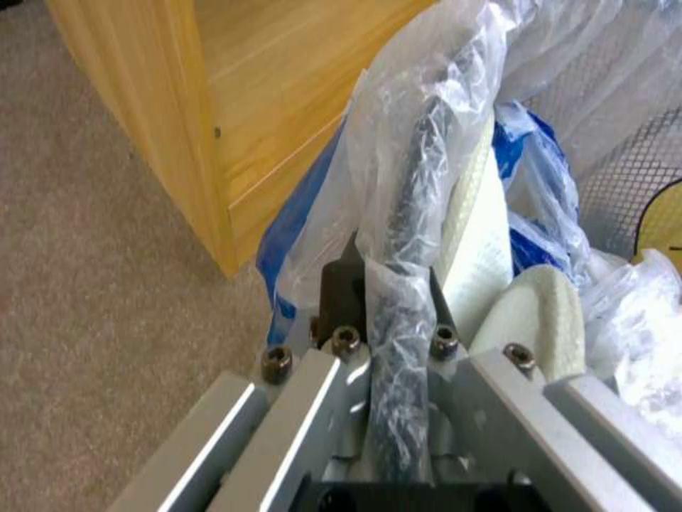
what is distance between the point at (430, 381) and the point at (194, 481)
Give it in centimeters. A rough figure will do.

around 6 centimeters

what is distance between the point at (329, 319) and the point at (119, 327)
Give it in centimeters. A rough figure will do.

around 35 centimeters

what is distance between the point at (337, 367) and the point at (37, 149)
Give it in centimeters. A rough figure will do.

around 55 centimeters

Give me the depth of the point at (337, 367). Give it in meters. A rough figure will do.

around 0.09 meters

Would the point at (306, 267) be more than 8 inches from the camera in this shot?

no

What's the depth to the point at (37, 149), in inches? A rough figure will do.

around 18 inches

